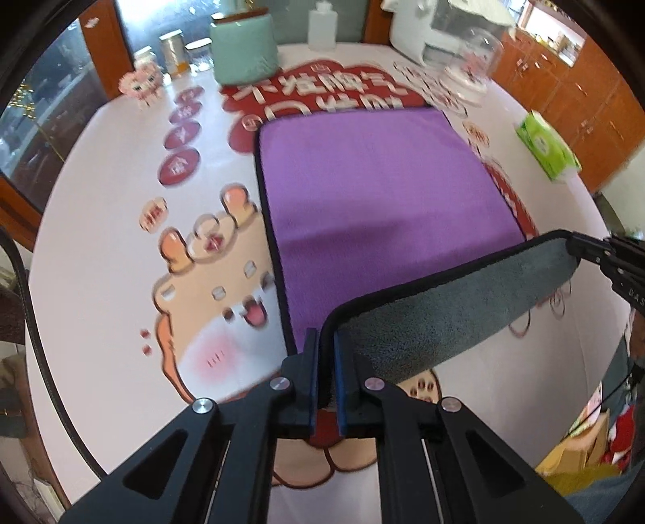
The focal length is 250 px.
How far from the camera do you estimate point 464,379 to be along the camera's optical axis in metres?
0.17

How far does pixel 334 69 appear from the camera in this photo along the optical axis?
344mm

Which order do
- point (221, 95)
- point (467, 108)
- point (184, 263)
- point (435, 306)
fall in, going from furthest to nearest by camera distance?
1. point (467, 108)
2. point (221, 95)
3. point (184, 263)
4. point (435, 306)

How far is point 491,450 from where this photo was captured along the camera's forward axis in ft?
0.14

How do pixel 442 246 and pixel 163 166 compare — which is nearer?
pixel 442 246

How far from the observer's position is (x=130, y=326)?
172 mm

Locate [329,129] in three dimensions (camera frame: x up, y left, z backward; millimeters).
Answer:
(170, -11, -259)

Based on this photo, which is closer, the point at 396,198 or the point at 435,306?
the point at 435,306

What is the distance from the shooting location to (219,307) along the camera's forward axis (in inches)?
7.29

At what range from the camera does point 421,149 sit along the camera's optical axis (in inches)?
10.24

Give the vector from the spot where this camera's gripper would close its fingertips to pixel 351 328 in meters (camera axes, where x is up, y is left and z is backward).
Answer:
(0.004, -0.017, -0.004)

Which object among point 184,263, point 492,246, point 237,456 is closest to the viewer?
point 237,456

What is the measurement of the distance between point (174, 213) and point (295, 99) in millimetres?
232

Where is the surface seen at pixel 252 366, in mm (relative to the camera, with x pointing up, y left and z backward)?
(-69, 50, -171)

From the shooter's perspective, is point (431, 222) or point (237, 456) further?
point (431, 222)

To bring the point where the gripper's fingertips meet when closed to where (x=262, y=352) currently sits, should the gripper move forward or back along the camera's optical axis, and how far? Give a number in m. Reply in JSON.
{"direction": "forward", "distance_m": 0.045}

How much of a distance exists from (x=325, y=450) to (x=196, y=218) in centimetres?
22.9

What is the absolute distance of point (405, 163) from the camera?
0.814 feet

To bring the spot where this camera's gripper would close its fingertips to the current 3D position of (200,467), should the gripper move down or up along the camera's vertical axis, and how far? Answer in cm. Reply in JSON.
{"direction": "down", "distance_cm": 1.8}

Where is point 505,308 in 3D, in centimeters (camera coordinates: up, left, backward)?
(-3.3, -17.0, -18.0)

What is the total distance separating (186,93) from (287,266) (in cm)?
39.3

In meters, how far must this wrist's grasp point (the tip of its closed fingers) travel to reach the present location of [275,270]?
0.08

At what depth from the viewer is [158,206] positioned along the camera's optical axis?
216 mm

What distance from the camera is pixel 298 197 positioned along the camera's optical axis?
0.22m

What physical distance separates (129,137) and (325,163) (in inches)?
13.03

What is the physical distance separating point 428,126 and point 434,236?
19.0 centimetres

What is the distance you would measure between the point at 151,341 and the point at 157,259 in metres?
0.08
